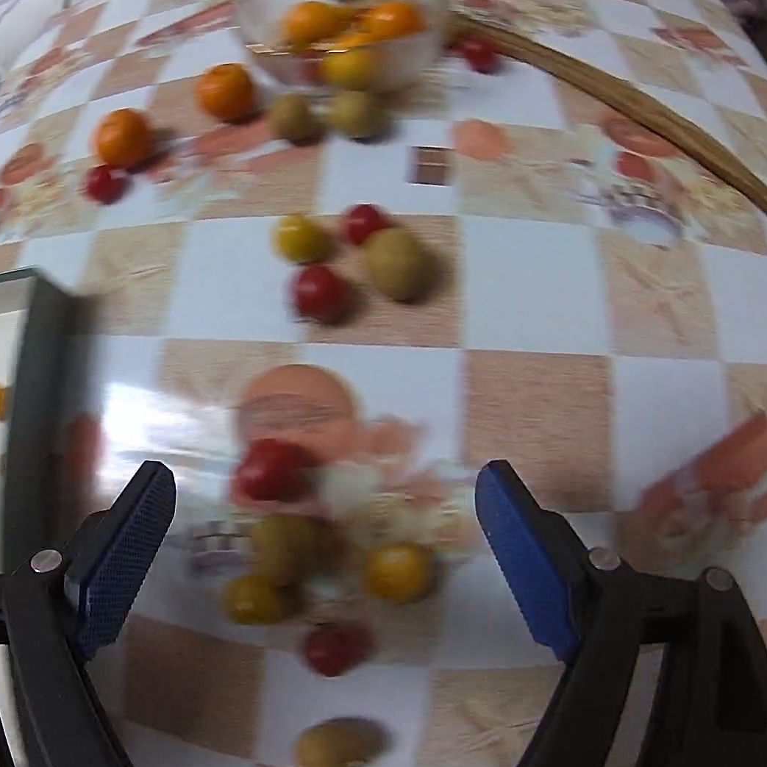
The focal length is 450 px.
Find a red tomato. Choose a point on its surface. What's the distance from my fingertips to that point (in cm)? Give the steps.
Where the fingertips would meet: pixel (327, 472), depth ≈ 12.9 cm
Red tomato: pixel (270, 468), depth ≈ 15.6 cm
Forward = object depth - fingertip depth = 15.6 - 12.9 = 2.7 cm
Right of the fingertips ≈ -2.0 cm
Down from the fingertips ≈ 0.6 cm
Distance = sqrt(forward^2 + right^2 + down^2) = sqrt(2.7^2 + (-2.0)^2 + 0.6^2) = 3.4 cm
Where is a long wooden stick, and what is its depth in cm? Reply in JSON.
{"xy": [618, 93], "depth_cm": 19.3}
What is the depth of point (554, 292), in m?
0.175
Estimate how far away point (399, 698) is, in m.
0.135
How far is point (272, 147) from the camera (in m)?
0.228
